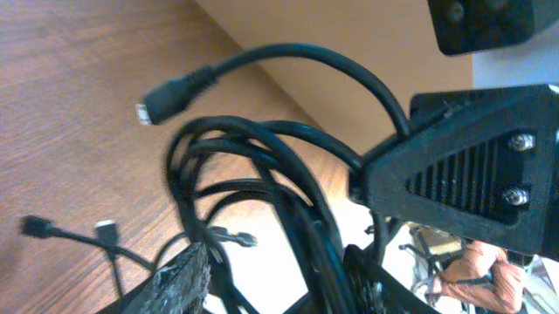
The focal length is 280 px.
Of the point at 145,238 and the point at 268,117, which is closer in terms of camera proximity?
the point at 145,238

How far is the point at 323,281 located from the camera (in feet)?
0.30

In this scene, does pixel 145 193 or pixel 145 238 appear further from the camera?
pixel 145 193

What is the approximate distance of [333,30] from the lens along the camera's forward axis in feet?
2.43

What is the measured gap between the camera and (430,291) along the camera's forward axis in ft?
7.66

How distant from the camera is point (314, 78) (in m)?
0.82

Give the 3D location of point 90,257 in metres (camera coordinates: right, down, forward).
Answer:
(-0.228, 0.120, 0.337)

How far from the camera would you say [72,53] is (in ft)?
1.55

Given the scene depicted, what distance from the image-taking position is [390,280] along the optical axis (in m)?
0.07

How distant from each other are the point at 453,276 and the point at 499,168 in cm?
268.0

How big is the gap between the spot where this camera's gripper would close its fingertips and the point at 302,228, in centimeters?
1.4

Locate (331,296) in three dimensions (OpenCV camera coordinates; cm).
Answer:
(1.6, 4.3, 8.7)

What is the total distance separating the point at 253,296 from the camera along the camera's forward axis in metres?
0.44

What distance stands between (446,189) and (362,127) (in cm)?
77.4

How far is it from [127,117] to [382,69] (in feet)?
2.00

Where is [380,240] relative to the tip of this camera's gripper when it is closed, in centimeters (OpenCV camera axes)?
(4.1, -0.1, 1.7)

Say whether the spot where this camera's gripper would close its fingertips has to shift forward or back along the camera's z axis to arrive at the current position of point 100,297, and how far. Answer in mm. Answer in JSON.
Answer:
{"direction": "forward", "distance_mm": 228}

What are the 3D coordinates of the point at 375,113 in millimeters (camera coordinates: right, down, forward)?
(274, -127, 817)

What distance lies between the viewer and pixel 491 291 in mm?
2109

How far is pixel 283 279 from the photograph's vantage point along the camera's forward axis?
497mm

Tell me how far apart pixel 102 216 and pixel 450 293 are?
2696mm

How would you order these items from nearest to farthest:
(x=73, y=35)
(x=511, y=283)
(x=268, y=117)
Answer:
1. (x=73, y=35)
2. (x=268, y=117)
3. (x=511, y=283)

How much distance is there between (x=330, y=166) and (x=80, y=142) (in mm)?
586

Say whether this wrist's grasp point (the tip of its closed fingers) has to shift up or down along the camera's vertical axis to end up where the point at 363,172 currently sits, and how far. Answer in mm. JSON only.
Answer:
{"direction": "up", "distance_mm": 29}

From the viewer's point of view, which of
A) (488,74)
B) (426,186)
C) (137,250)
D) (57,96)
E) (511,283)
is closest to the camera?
(426,186)

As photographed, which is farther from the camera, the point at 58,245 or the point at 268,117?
the point at 268,117

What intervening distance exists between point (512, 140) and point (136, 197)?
1.412 ft
